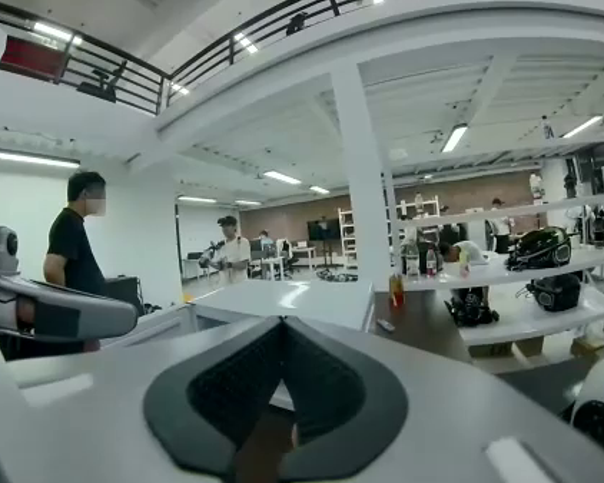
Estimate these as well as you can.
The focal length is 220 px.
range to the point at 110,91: 177 cm
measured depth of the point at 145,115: 205 cm
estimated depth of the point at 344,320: 38 cm
